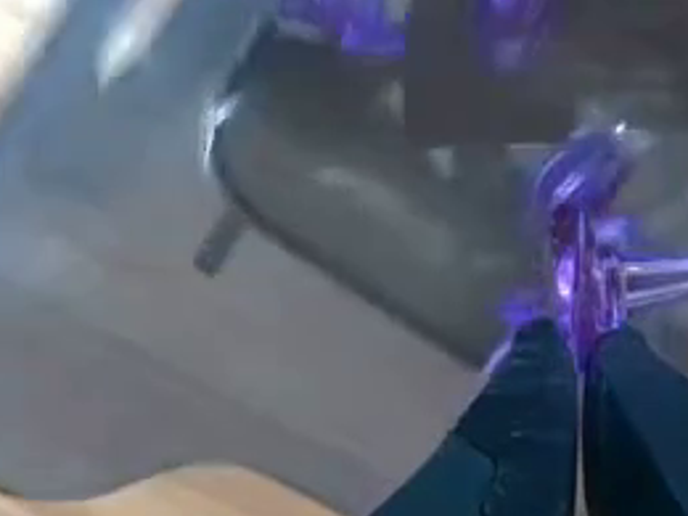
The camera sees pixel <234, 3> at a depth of 6.3in.
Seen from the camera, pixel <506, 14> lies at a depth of 6.1in.
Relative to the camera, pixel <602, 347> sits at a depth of 3.7in.
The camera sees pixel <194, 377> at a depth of 7.6in.
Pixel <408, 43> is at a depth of 6.3in.
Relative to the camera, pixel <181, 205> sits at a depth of 7.0in.
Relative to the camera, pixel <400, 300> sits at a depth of 7.2in.
